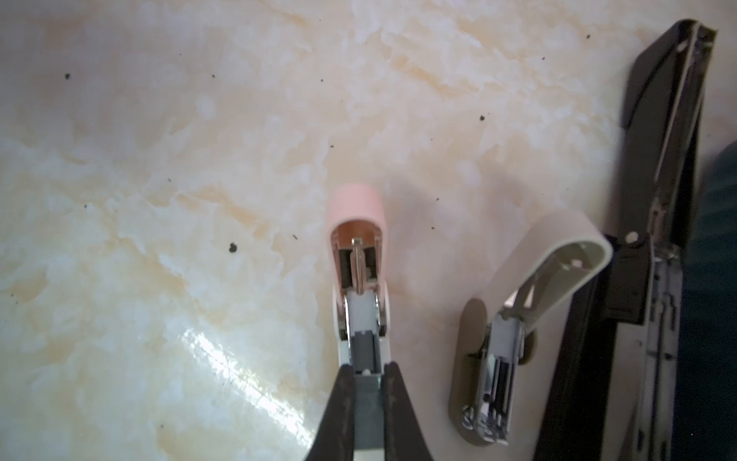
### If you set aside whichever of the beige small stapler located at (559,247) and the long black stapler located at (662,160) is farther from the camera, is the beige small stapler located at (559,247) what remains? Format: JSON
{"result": "yes"}

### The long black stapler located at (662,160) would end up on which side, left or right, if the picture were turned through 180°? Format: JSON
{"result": "left"}

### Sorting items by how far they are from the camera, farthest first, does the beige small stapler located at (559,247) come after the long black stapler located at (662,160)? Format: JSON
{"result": "yes"}

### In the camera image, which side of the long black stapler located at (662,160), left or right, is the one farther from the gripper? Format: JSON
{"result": "right"}

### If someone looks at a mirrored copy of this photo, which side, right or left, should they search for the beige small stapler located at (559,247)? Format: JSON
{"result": "left"}

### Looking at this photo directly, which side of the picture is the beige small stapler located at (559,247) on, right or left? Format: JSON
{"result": "right"}

